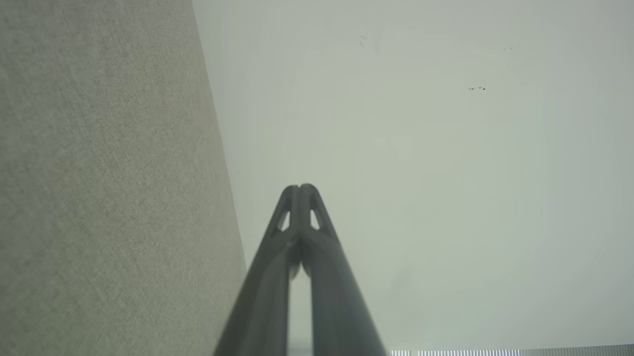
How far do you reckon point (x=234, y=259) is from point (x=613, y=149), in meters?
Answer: 0.918 meters.
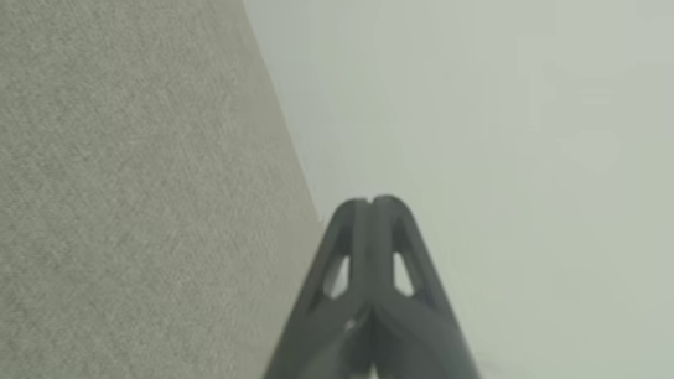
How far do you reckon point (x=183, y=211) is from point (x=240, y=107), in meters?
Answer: 0.108 meters.
